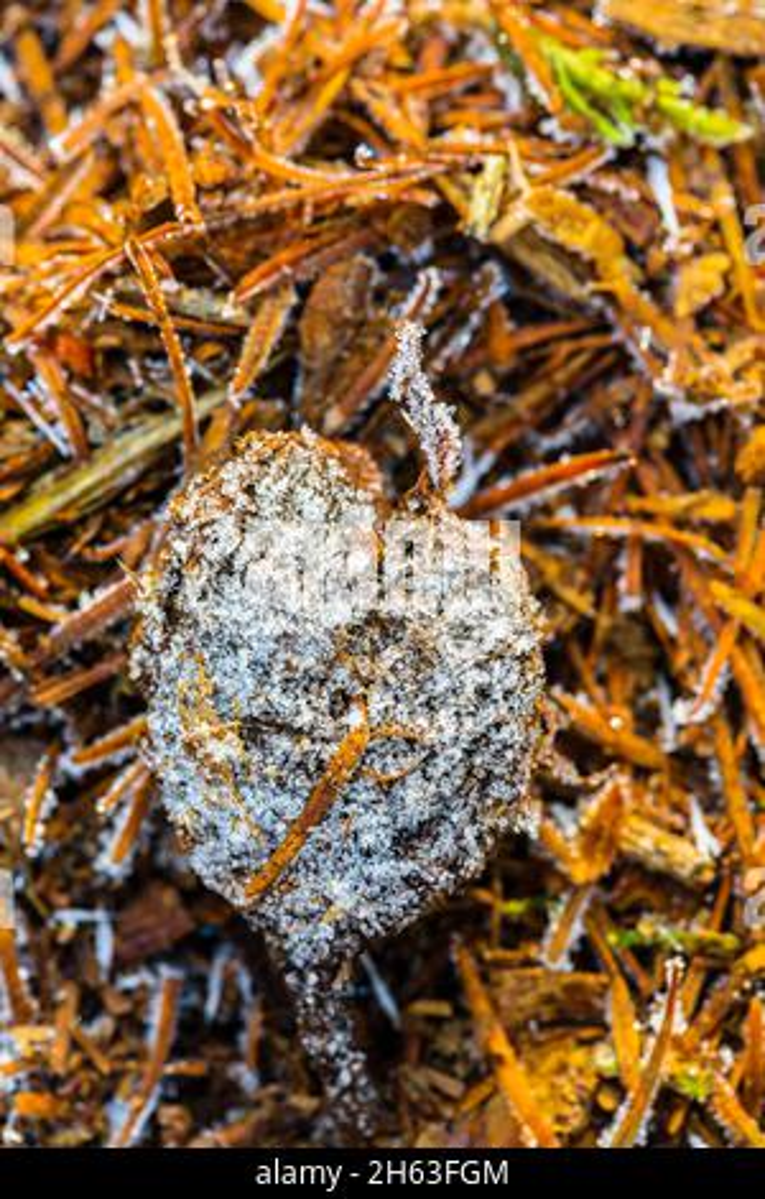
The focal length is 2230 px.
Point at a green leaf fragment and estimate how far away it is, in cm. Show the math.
Position in the image: (631, 100)
Opposite edges: (541, 49), (743, 139)
Size in pixels = sqrt((743 - 541)**2 + (139 - 49)**2) = 221 px
Physical size ~ 1.5 cm
Depth = focal length * physical size / size in pixels = 2230 * 1.5 / 221 = 15.1 cm
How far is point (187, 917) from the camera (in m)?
0.15
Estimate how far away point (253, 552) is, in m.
0.13
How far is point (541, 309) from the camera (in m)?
0.15
